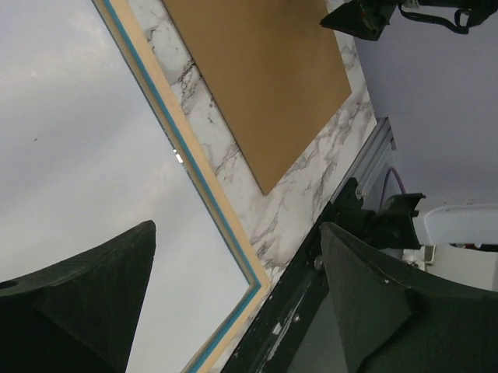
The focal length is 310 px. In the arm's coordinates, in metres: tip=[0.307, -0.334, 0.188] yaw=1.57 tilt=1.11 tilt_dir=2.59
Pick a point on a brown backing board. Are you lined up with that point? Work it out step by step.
Brown backing board: pixel (270, 65)
Where the gripper would land if lowered straight down: (103, 210)
Offset right in the picture ≈ 0.216 m
Offset up in the picture ≈ 0.187 m
Picture right, in the arm's axes = (cos(yaw), sin(yaw)) = (cos(1.57), sin(1.57)) = (0.001, 1.000)
Picture up, in the arm's axes = (-sin(yaw), cos(yaw)) = (-1.000, 0.001)
Move = offset right × picture right + offset up × picture up = 0.216 × (0.001, 1.000) + 0.187 × (-1.000, 0.001) = (-0.187, 0.216) m
Goal = tip + move = (0.307, -0.334) + (-0.187, 0.216) = (0.120, -0.118) m
Length of the move = √((-0.187)² + 0.216²) = 0.286 m
Lined up (within 0.02 m)? 0.286 ≥ 0.02, so no
